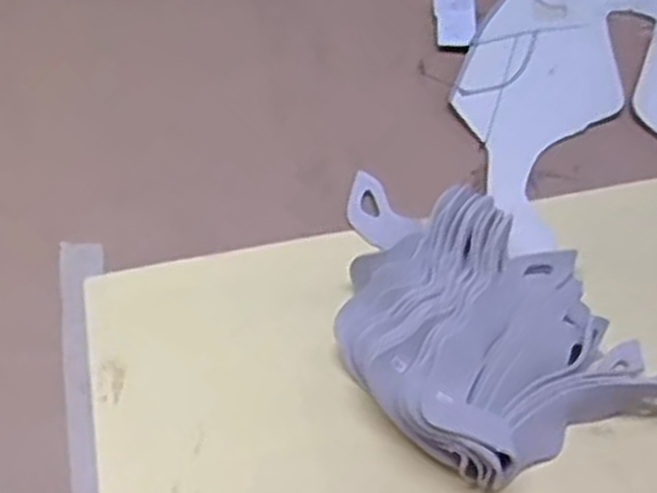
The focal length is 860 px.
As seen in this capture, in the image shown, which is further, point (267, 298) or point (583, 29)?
point (583, 29)

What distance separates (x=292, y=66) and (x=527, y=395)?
9.72 inches

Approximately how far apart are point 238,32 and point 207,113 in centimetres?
6.6

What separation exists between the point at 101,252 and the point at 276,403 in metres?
0.128

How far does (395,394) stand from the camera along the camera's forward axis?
0.396 meters

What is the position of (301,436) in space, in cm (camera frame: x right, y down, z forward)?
(-1.4, 9.0, 41.7)

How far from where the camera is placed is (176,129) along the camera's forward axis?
509mm

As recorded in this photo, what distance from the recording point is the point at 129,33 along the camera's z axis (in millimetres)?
540

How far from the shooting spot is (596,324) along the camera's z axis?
0.444 meters

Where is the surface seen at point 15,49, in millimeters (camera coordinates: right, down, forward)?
(-197, -124, 524)

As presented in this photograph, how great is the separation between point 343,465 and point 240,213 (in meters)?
0.150

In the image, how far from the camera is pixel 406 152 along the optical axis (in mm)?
500

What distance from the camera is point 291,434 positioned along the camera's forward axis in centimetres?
41.7

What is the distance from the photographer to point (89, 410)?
41.9cm

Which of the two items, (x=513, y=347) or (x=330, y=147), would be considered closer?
(x=513, y=347)

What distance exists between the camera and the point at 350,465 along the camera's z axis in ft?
1.348

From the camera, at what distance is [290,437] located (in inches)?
16.38

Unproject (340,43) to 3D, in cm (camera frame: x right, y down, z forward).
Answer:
(0.7, -13.0, 54.1)

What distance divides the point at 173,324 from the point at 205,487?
8.4 cm

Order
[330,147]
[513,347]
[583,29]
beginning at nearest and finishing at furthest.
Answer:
[513,347]
[330,147]
[583,29]

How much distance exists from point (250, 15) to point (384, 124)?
122 mm

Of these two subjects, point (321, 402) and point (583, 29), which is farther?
point (583, 29)

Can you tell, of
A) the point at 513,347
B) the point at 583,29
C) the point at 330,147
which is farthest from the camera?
the point at 583,29
